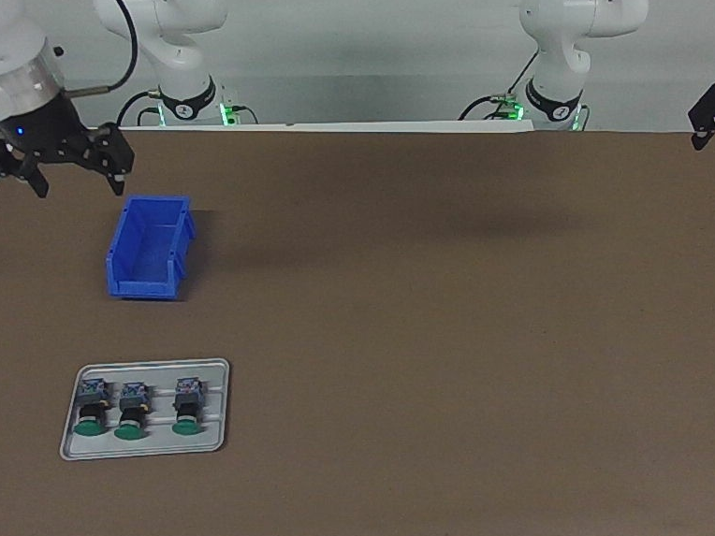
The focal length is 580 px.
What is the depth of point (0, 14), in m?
0.47
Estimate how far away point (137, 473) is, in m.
0.83
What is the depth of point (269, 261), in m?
1.05
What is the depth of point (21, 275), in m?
1.02
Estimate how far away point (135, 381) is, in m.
0.90
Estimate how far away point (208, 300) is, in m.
1.00
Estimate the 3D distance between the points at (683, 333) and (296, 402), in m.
0.66
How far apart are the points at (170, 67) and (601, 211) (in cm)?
91.8
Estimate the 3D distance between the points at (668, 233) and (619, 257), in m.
0.13
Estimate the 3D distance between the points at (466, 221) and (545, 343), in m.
0.28
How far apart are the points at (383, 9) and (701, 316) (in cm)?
119.8
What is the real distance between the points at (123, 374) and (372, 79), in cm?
131.1
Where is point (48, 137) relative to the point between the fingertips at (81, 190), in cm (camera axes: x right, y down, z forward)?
2.8, -4.3, -12.5
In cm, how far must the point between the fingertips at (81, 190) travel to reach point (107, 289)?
32.8
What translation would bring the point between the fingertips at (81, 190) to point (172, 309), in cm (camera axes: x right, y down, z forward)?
1.6, 17.8, 28.0
